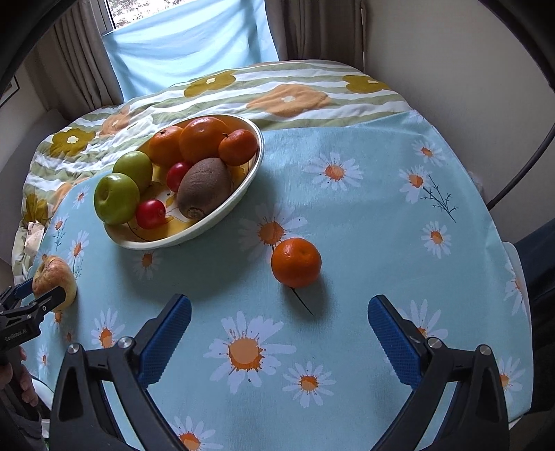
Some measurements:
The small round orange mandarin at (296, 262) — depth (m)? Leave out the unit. 0.141
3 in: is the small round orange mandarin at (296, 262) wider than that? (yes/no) No
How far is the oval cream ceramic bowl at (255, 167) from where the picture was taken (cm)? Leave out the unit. 18.0
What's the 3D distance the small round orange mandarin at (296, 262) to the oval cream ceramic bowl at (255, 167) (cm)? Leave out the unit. 9.3
